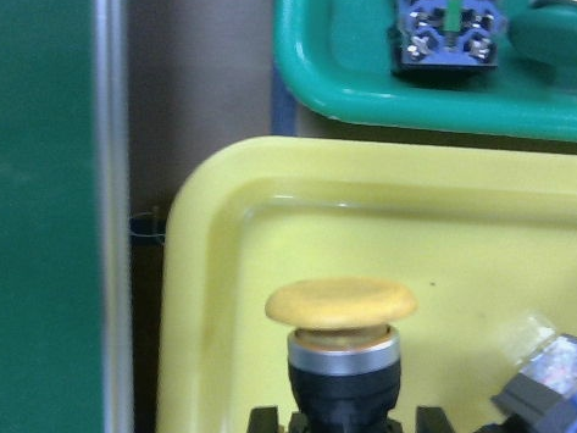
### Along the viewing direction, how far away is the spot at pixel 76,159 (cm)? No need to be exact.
Roughly 16cm.

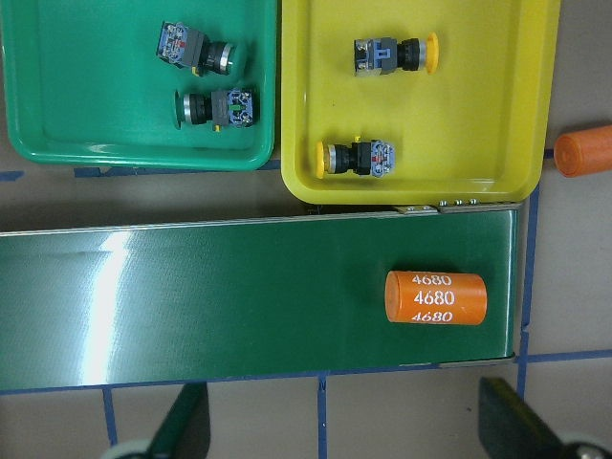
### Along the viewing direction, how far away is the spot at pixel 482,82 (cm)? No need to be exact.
Roughly 46cm.

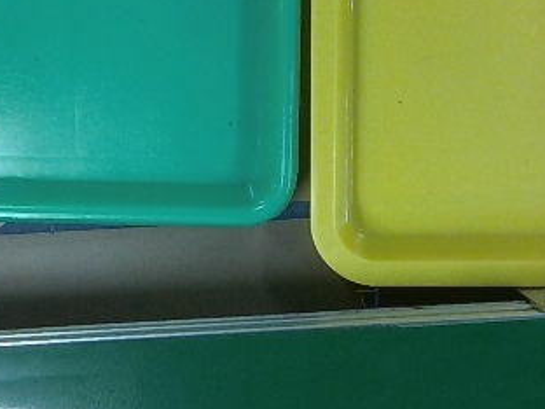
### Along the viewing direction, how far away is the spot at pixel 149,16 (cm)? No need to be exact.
Roughly 45cm.

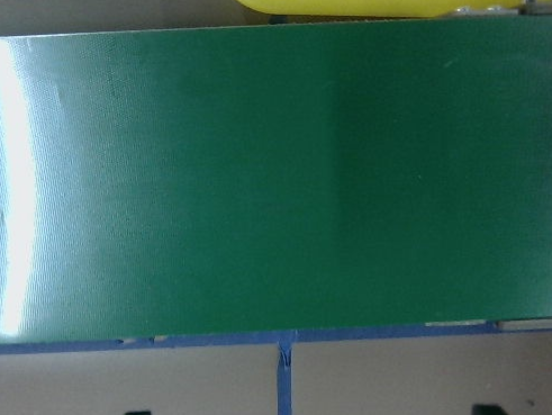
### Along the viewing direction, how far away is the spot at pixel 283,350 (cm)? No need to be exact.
Roughly 35cm.

